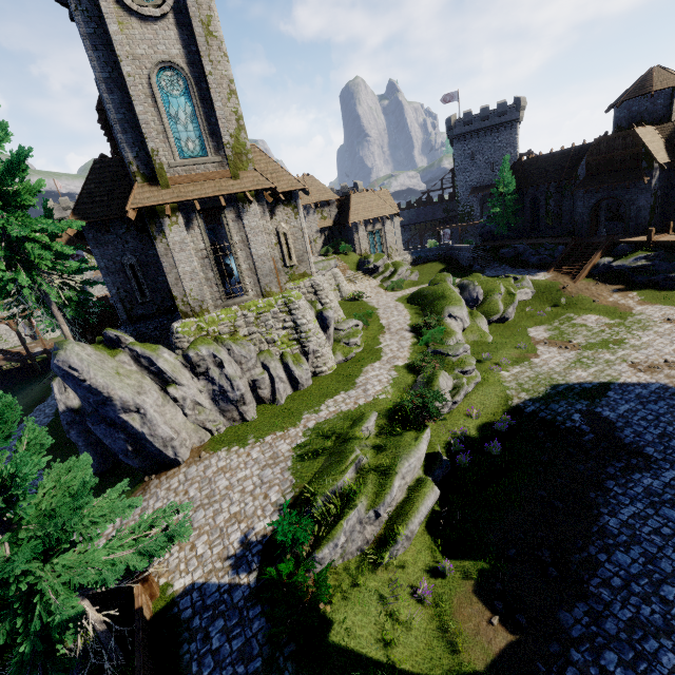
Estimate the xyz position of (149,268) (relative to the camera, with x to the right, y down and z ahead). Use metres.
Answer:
(-10.68, -3.92, 19.14)

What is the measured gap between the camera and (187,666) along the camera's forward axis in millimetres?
8969

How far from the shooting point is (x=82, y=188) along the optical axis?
1747 cm

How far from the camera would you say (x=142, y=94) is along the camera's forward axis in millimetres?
14992

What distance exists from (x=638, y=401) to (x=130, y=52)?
27.9m

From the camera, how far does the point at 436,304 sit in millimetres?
25141

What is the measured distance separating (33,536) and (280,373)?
11.9 metres

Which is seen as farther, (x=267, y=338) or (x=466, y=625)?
(x=267, y=338)

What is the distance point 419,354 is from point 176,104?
17488 mm

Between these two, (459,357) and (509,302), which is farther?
(509,302)

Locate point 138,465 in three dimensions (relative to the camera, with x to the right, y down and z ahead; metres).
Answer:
(-9.10, 5.87, 15.45)

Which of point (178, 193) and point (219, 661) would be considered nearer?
point (219, 661)

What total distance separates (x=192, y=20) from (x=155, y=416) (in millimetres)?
17459

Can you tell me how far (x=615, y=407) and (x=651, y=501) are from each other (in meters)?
5.44

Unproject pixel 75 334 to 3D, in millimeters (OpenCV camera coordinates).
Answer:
(-15689, -158, 20203)

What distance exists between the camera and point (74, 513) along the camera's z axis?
7207 millimetres

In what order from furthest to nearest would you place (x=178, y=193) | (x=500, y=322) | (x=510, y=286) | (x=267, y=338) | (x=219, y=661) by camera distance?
(x=510, y=286), (x=500, y=322), (x=267, y=338), (x=178, y=193), (x=219, y=661)

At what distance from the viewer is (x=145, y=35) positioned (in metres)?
14.6

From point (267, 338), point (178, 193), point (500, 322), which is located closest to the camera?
point (178, 193)

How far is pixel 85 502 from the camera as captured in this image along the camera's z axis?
7.58m

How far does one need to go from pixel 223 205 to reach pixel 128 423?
11032 mm

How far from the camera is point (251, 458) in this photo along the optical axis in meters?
14.6

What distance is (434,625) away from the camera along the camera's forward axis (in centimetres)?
949
